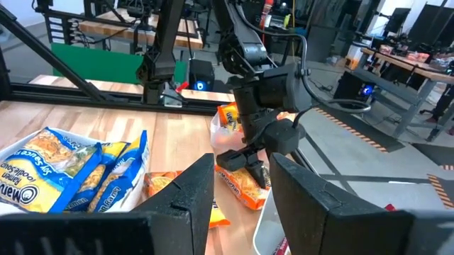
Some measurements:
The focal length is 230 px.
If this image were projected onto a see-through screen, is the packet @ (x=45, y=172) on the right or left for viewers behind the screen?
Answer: Right.
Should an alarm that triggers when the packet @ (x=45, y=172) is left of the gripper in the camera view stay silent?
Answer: No.
